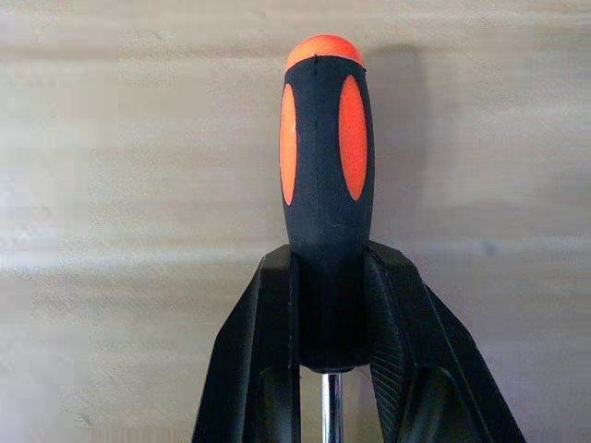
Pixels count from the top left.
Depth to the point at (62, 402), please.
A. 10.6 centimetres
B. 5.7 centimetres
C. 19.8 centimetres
A

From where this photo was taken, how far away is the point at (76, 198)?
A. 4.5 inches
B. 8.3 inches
A

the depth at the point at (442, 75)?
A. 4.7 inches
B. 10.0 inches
A

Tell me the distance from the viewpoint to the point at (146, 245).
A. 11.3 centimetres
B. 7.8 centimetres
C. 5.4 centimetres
A

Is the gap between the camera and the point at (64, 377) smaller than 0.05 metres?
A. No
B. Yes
A

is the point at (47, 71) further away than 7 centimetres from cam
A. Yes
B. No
A

